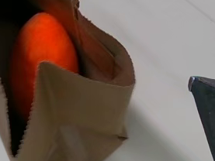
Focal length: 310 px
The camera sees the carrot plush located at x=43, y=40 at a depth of 21 cm.
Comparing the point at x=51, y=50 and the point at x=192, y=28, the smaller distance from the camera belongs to the point at x=51, y=50.
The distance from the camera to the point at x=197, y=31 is 37 cm.
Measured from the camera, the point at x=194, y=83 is 11 cm away.
